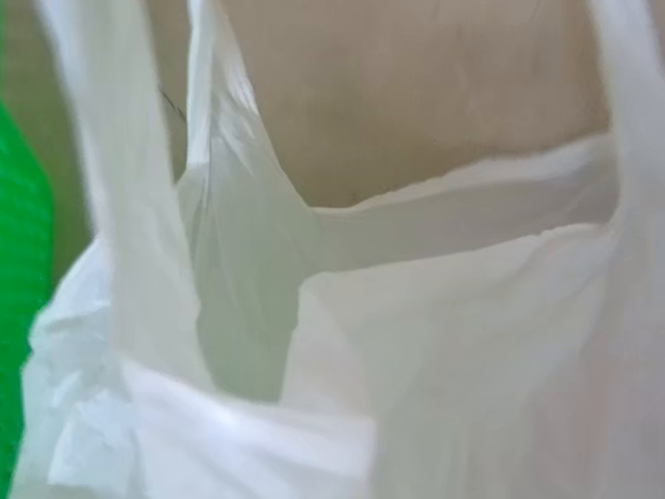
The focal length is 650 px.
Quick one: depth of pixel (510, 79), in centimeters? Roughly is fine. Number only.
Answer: 24
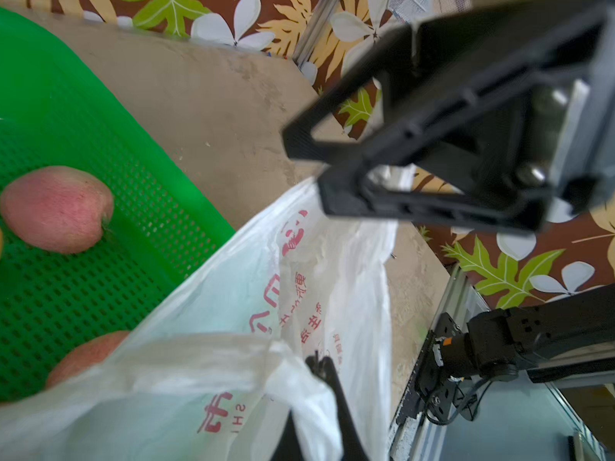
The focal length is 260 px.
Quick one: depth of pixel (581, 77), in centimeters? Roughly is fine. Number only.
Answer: 6
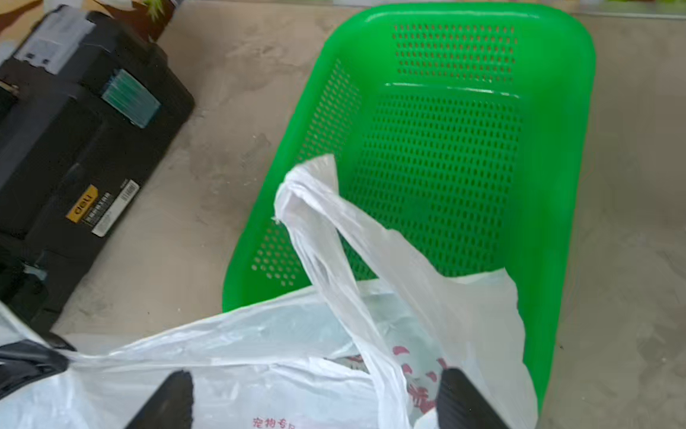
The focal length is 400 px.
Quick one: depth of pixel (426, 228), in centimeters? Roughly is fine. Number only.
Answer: 44
